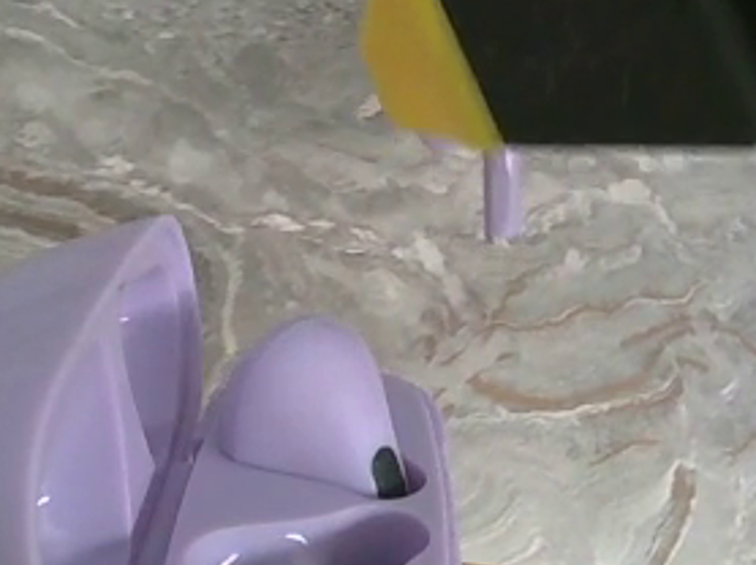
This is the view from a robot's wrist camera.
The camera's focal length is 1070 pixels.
Question: After swapping the positions of the lid and the seated earbud located at column 303, row 411 in an editor, which side of the seated earbud located at column 303, row 411 is the lid on, right or left?
Answer: Right.

Question: If a laser pointer held at the lid put its dot on the seated earbud located at column 303, row 411, in which direction across the image was it shining, left or right?
Answer: Right.

